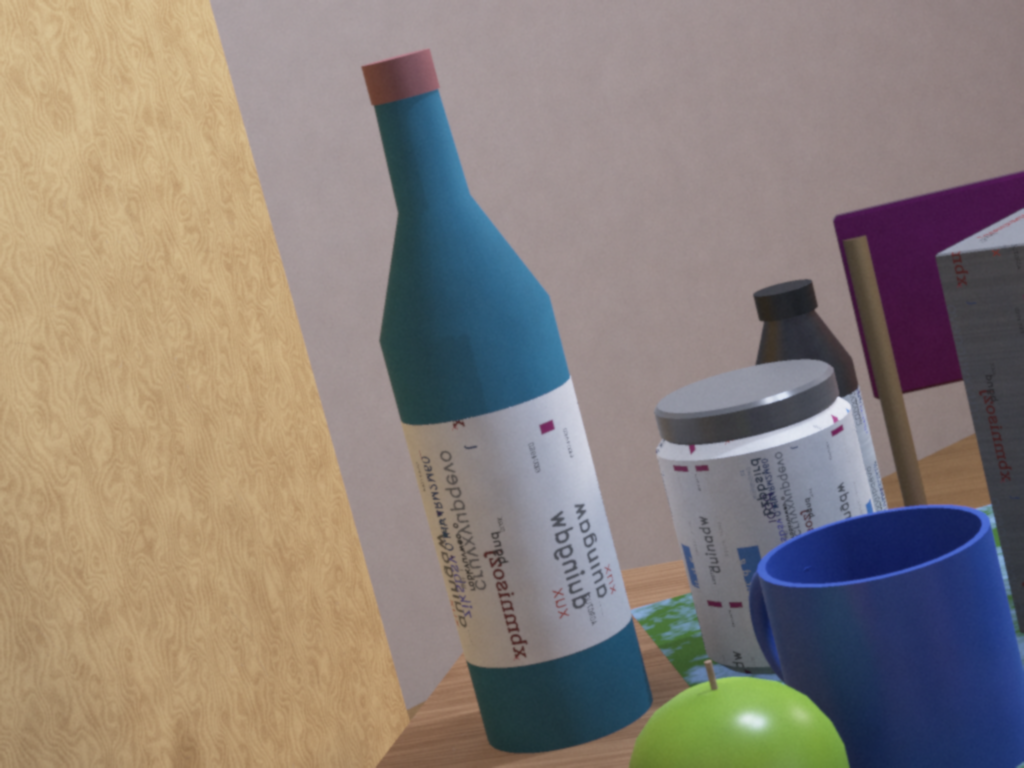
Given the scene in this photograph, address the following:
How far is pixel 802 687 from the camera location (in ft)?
2.73

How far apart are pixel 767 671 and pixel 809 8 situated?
3826 mm

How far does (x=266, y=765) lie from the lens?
3.597 feet

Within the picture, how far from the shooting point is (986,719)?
81.7cm

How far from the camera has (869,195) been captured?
4.78 metres

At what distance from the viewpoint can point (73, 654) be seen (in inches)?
37.04

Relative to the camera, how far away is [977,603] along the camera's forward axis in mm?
814

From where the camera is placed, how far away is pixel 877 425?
188.37 inches

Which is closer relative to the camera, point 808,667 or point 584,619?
point 808,667

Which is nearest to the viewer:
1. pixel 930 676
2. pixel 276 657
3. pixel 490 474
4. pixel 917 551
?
pixel 930 676

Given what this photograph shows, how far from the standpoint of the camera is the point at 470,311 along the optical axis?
36.93 inches

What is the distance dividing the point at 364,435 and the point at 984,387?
3.12 meters

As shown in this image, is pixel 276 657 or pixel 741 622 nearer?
pixel 741 622

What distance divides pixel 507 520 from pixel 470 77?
3.27 metres

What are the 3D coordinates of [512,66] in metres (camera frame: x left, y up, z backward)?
(-0.001, 0.593, -4.223)

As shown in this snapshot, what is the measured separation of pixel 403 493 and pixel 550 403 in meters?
3.13

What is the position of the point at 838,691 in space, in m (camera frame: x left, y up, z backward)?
(-0.118, -0.112, -0.819)

